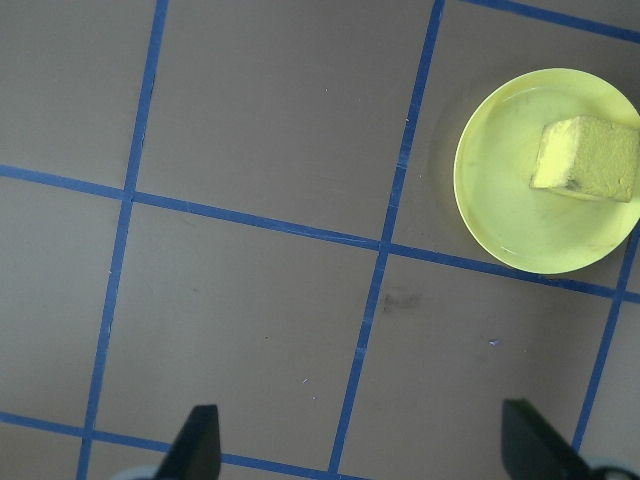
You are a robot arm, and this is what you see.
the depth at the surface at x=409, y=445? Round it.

Looks like 46 centimetres.

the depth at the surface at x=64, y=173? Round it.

Looks like 42 centimetres.

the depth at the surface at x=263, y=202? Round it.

Looks like 43 centimetres.

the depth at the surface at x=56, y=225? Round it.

Looks like 43 centimetres.

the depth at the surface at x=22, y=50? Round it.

Looks like 41 centimetres.

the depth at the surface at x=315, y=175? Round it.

Looks like 43 centimetres.

